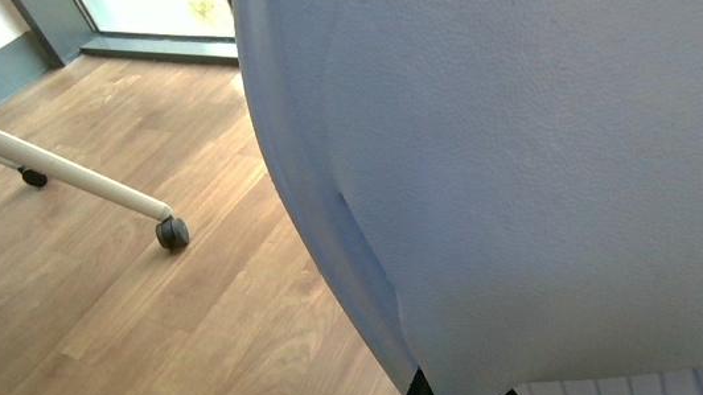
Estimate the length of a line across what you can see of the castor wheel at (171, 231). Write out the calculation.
Real span ≈ 5.5 cm
Opposite edges: (165, 219), (179, 247)
Span in pixels = √((179 - 165)² + (247 - 219)²) = 31 px
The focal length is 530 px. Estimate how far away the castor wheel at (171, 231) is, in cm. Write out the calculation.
Depth = focal length × real span / span in pixels = 530 × 5.5 / 31 = 94.0 cm
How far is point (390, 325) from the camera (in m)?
0.100
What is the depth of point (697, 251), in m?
0.077
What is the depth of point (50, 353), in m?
0.844
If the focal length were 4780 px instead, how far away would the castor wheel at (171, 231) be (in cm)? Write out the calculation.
Depth = focal length × real span / span in pixels = 4780 × 5.5 / 31 = 848.1 cm
